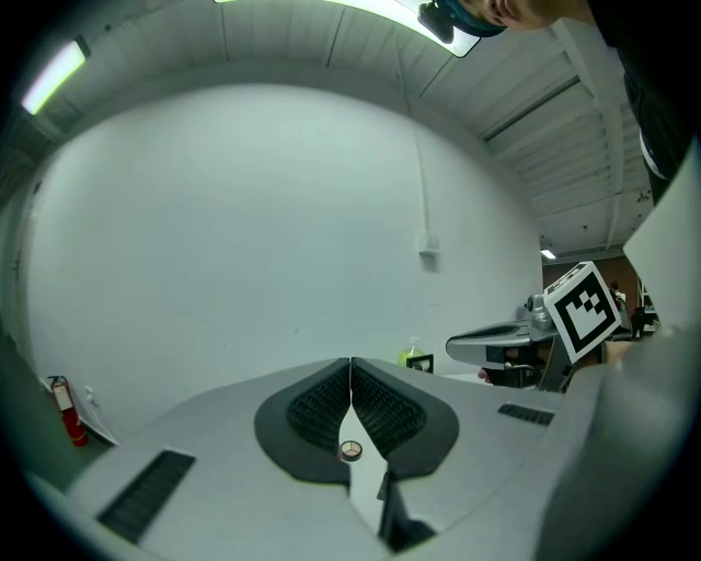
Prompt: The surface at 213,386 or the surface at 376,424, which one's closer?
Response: It looks like the surface at 376,424 is nearer.

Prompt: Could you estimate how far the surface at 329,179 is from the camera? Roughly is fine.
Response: Close to 62 cm.

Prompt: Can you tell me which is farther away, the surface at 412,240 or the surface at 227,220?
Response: It would be the surface at 412,240.

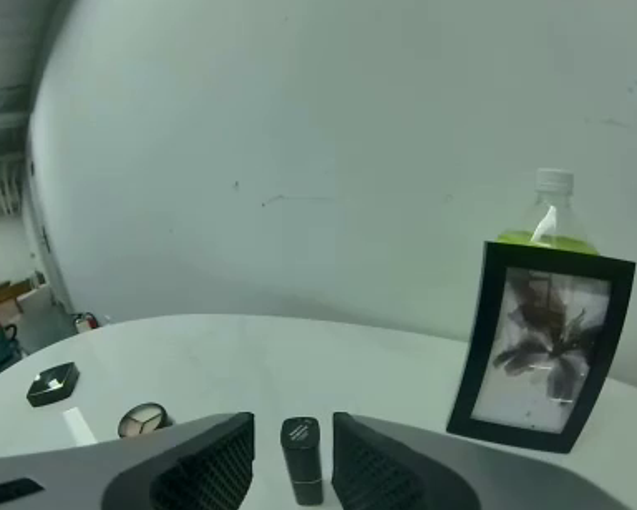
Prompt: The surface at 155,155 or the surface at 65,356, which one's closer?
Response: It looks like the surface at 65,356 is nearer.

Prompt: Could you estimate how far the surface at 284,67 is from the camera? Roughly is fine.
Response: Close to 33 cm.

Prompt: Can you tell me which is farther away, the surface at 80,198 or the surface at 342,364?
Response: It would be the surface at 80,198.

